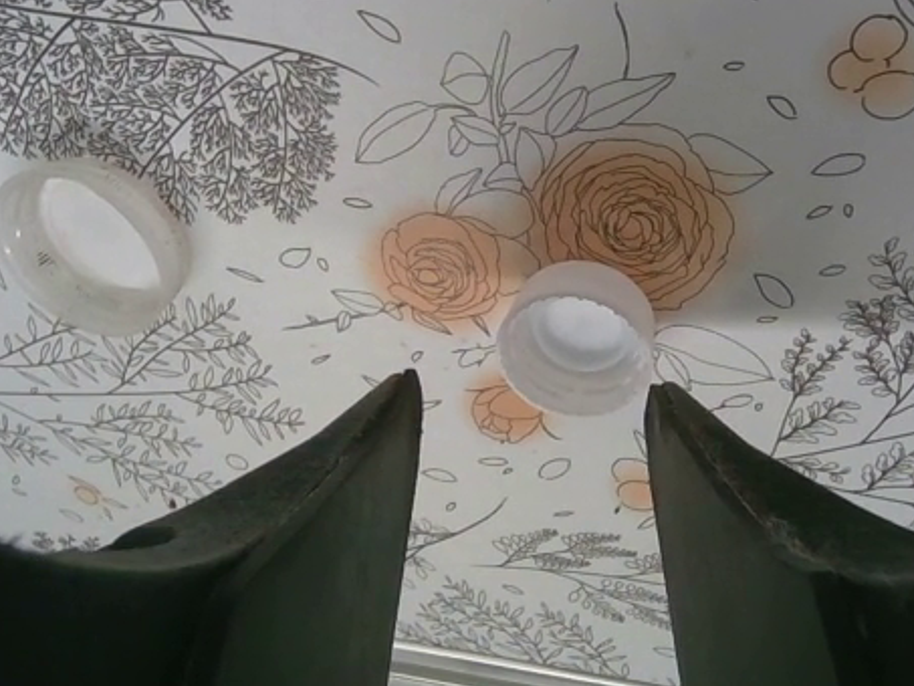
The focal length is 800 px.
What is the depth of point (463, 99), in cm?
14.7
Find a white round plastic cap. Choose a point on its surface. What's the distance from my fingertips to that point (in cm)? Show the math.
Where the fingertips would meet: pixel (531, 393), depth ≈ 14.9 cm
White round plastic cap: pixel (89, 243), depth ≈ 17.1 cm
Forward = object depth - fingertip depth = 17.1 - 14.9 = 2.2 cm
Right of the fingertips ≈ -9.6 cm
Down from the fingertips ≈ -3.0 cm
Straight-line distance = sqrt(forward^2 + right^2 + down^2) = sqrt(2.2^2 + (-9.6)^2 + (-3.0)^2) = 10.3 cm
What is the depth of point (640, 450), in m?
0.184
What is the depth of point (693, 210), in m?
0.149
